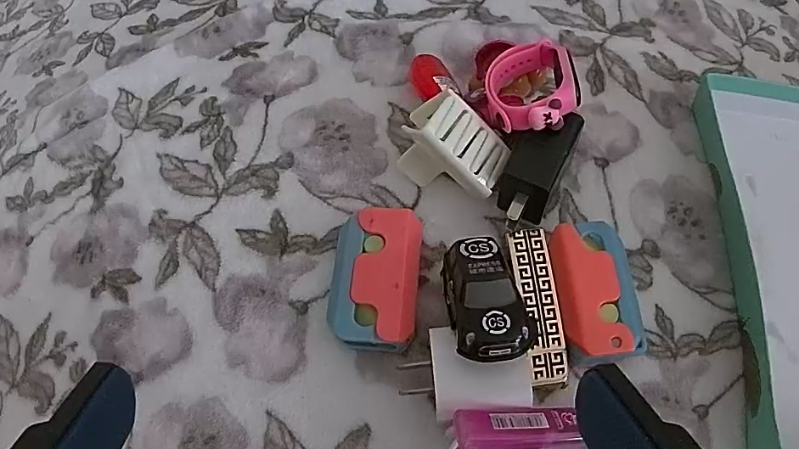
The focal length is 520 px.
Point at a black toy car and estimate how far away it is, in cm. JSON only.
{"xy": [493, 326], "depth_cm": 19.7}
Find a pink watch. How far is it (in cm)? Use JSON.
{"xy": [522, 58], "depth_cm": 26.8}
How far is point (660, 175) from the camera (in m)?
0.267
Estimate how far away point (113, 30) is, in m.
0.419
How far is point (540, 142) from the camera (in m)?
0.245
